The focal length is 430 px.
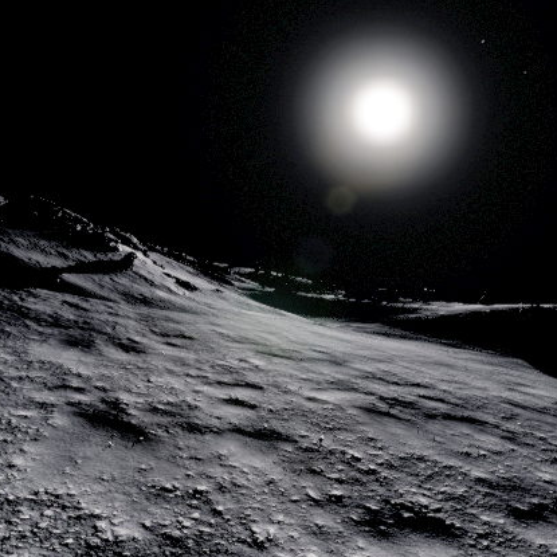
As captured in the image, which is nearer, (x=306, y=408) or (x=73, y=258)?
(x=306, y=408)

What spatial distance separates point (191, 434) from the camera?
18.0ft

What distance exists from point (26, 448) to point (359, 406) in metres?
4.80

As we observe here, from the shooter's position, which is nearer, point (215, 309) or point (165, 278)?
point (215, 309)

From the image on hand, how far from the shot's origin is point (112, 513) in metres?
3.79

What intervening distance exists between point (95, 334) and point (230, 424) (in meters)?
5.26

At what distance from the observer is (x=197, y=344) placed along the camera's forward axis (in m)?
11.0

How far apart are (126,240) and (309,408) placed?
27.7 m

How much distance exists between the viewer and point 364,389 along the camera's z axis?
28.6 feet

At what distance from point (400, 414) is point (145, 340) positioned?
19.4ft

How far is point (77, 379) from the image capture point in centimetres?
688

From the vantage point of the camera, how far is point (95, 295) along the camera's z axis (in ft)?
50.4

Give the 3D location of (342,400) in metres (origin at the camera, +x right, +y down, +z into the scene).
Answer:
(1.17, 2.10, 7.74)

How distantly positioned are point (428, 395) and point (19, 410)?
706 centimetres

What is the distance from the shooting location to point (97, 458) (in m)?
4.61

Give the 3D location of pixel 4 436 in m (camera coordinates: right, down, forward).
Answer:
(-2.63, 1.51, 4.79)

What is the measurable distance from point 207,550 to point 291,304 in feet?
83.2

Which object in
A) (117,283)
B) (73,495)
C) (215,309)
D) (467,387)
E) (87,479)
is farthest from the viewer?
(215,309)

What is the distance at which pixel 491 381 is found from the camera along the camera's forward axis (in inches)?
454

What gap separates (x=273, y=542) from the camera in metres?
3.67

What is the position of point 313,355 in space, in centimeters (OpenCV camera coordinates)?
(99, 200, 1174)

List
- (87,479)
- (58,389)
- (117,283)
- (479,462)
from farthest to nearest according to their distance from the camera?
(117,283), (58,389), (479,462), (87,479)

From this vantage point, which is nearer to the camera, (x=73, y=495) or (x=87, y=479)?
(x=73, y=495)
